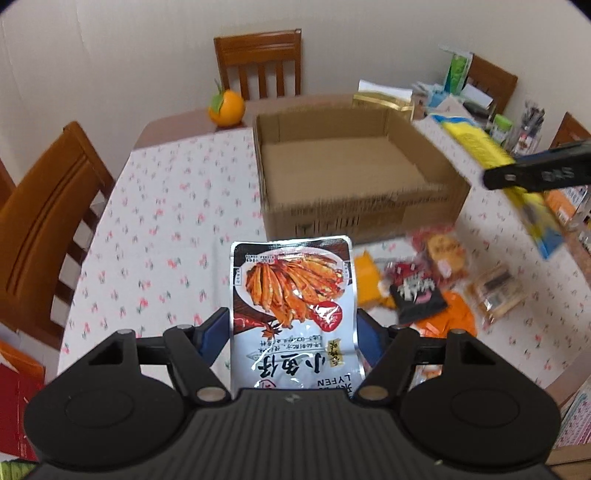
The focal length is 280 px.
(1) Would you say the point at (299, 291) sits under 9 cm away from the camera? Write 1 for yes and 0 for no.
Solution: 0
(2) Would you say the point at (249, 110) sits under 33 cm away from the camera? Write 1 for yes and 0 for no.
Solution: 0
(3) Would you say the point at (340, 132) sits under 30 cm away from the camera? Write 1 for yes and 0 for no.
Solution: 0
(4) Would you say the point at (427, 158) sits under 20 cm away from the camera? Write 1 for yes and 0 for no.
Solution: 0
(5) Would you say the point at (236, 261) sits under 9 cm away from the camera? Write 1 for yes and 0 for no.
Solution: 0
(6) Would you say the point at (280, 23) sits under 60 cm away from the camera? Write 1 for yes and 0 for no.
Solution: 0
